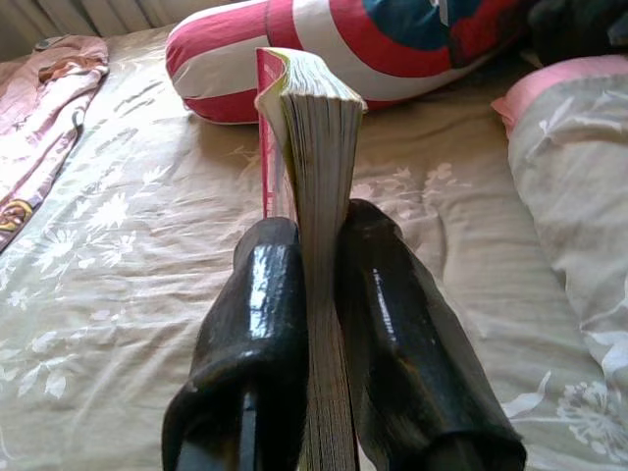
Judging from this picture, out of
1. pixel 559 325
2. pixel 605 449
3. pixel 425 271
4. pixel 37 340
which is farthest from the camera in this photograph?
pixel 37 340

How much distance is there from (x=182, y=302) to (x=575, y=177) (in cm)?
48.5

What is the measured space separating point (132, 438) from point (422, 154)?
1.752ft

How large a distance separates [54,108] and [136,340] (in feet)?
2.416

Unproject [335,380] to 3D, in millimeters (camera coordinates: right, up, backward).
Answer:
(7, -38, -99)

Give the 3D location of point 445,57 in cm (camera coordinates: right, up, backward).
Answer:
(21.1, 26.9, -59.6)

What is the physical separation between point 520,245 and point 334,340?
43.8 centimetres

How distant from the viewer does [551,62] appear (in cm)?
56.4

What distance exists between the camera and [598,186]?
0.380m

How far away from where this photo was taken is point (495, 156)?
0.561 meters

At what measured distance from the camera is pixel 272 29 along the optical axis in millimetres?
617

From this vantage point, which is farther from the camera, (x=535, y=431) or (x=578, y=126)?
(x=578, y=126)

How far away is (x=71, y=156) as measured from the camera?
85.2 centimetres

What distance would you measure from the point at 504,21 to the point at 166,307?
643mm

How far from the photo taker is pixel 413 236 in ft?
1.665

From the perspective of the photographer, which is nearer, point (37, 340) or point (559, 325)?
point (559, 325)

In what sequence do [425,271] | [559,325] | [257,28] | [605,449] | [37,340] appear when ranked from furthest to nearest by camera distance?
[257,28]
[37,340]
[559,325]
[605,449]
[425,271]

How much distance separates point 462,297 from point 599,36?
39.3 centimetres

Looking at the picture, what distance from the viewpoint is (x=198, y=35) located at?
674 millimetres

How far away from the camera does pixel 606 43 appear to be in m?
0.497

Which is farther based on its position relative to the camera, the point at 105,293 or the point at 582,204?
the point at 105,293

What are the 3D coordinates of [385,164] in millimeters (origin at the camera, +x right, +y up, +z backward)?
(119, 106, -613)

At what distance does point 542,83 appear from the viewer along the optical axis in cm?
50.6
